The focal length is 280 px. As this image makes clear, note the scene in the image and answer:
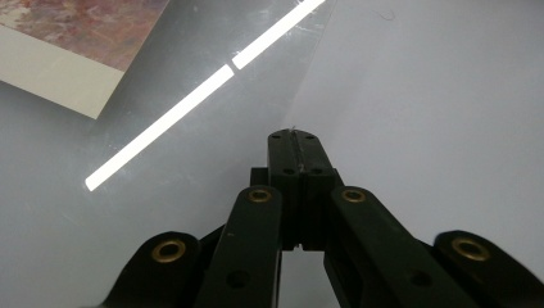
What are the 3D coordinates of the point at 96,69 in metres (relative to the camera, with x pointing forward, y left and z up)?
(0.142, 0.090, 0.043)

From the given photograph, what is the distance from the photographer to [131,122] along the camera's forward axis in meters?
0.130

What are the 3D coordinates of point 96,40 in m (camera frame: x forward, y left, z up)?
(0.151, 0.095, 0.062)

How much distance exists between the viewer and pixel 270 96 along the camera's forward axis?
141mm

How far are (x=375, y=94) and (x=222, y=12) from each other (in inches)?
3.99

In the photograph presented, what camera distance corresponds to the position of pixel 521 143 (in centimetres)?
13.9

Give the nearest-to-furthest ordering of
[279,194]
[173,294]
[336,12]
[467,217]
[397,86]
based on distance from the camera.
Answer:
[173,294], [279,194], [467,217], [397,86], [336,12]

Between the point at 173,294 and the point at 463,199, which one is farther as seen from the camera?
the point at 463,199

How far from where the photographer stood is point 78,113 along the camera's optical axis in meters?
0.130

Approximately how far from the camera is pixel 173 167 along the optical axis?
121 mm

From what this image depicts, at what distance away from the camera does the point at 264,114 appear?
0.136m

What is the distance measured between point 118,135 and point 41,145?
0.107ft

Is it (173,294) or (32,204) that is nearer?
(173,294)

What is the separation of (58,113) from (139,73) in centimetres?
4.1

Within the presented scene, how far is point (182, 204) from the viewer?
114 mm

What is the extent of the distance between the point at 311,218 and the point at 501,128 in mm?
127

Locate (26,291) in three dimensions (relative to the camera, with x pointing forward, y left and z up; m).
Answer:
(0.097, 0.086, -0.049)

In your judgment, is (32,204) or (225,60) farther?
(225,60)

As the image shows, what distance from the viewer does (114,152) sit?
12.3 centimetres

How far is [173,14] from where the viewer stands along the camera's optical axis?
163mm

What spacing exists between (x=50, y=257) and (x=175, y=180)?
52 mm

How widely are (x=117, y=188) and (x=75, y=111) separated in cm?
4.7

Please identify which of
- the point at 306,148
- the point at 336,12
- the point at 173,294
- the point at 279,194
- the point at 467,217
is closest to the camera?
the point at 173,294
